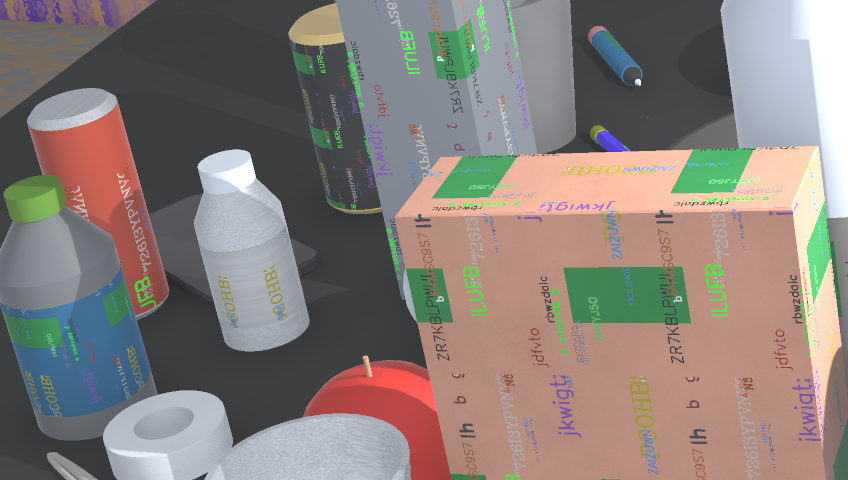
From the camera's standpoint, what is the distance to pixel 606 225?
77.5 centimetres

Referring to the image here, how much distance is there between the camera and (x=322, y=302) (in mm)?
1182

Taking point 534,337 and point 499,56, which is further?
point 499,56

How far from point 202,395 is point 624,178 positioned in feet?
1.152

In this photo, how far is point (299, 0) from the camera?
169.6 cm

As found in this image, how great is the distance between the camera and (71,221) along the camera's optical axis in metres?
1.064

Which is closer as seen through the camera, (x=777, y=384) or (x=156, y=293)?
(x=777, y=384)

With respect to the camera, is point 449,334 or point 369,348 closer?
point 449,334

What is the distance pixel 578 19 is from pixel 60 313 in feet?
1.960

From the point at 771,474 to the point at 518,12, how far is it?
0.520 metres

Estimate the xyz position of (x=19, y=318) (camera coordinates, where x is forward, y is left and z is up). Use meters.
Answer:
(1.063, 0.212, -0.041)

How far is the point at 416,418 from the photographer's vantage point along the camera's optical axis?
0.914 m

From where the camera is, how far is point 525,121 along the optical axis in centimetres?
114.8

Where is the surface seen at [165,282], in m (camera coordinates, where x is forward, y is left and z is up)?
(1.218, 0.155, -0.026)

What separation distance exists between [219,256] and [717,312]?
0.411 meters

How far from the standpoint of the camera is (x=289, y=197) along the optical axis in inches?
52.32

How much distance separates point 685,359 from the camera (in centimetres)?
79.1

